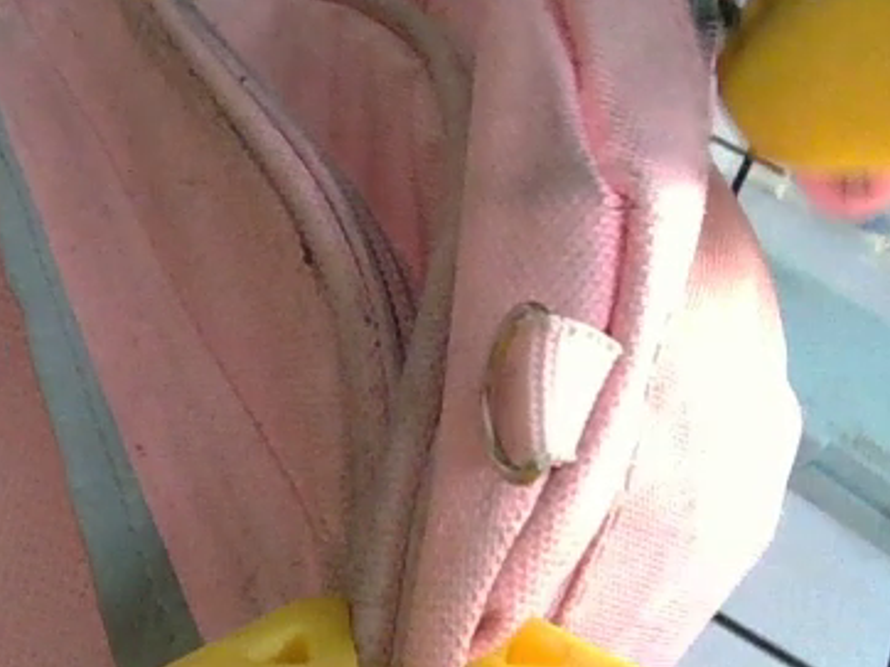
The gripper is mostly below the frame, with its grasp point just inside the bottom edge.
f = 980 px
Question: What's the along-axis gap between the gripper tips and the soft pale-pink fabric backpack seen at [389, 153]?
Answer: approx. 5.6 centimetres

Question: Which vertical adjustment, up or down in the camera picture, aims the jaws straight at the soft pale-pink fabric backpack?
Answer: up

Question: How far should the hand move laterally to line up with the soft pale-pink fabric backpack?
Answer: 0.2 centimetres to the right

